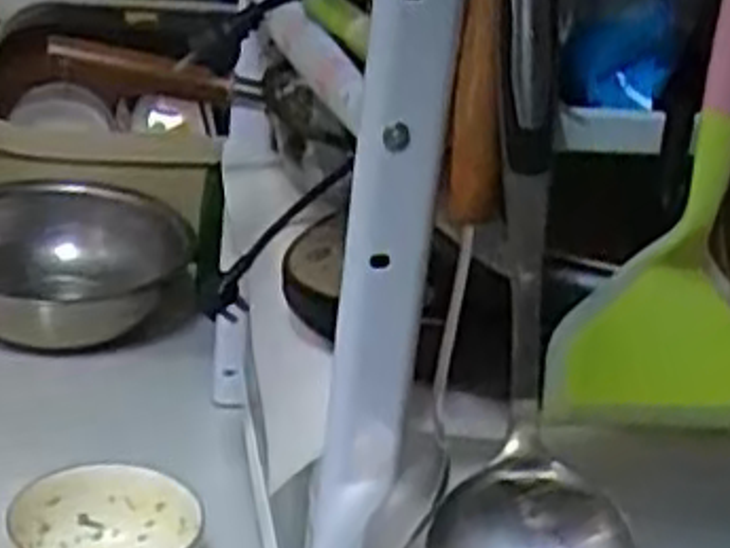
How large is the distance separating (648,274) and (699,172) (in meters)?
0.057

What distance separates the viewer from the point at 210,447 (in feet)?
3.811

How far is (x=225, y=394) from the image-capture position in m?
1.137

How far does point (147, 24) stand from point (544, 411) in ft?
3.322

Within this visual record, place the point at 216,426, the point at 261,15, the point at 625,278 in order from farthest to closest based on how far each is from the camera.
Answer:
the point at 216,426
the point at 261,15
the point at 625,278

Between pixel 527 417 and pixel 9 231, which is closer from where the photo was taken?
pixel 527 417

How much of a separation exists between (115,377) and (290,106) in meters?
0.415

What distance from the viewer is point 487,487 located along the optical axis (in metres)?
0.566

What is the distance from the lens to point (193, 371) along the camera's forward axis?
1215mm

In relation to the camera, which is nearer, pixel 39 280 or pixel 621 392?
pixel 621 392

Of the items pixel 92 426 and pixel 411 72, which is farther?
pixel 92 426

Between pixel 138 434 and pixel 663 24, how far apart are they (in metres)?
0.769

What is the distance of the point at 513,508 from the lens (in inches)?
22.02

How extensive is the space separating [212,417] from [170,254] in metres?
0.244

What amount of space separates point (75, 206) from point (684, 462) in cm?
82.7

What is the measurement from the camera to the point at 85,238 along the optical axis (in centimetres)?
132.5

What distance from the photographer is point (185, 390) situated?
120.7 cm

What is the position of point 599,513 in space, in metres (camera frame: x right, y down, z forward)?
(0.104, 0.106, 0.540)

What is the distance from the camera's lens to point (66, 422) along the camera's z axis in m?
1.198

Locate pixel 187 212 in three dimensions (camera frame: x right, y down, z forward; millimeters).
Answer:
(-201, -69, 1354)

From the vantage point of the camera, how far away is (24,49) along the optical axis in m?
1.361

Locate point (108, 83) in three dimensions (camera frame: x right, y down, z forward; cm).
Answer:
(-29.3, -21.8, 136.8)

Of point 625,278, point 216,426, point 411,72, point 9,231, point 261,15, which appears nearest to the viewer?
point 411,72
